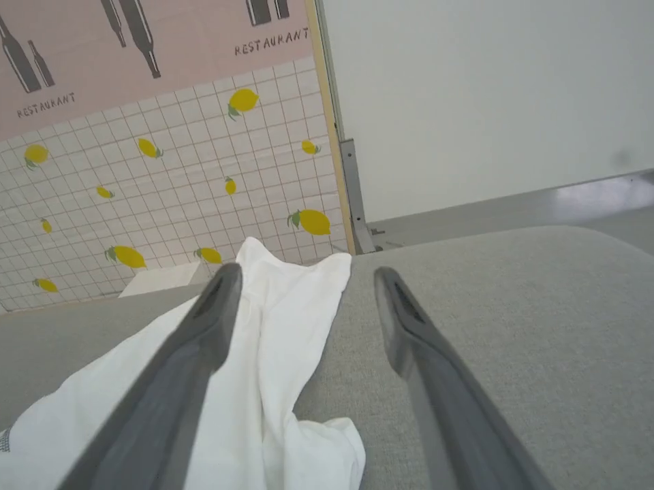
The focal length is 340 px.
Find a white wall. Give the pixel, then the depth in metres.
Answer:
(507,88), 0.979 metres

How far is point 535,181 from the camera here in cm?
112.2

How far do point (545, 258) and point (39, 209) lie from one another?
3.967 ft

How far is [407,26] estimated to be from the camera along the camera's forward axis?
889 millimetres

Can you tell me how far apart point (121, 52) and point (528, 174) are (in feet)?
3.933

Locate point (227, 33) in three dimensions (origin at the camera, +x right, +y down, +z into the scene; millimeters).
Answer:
(-224, -479, 727)

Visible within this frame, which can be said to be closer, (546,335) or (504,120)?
(546,335)

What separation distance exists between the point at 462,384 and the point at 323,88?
829 mm

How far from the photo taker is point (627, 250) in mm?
408

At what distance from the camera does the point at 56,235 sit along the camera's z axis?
0.942 meters

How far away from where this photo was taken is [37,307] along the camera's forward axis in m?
1.080

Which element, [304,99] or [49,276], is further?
[49,276]

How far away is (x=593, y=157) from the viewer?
1.090 meters

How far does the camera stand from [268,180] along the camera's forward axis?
2.933 feet

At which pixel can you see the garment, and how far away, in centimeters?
[269,339], 30.2 centimeters

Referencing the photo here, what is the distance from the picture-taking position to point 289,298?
1.180 ft

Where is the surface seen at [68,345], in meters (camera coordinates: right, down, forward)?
(-0.327, 0.128, 0.391)

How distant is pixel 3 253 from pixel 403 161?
4.315 feet

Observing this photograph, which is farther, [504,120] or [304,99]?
[504,120]
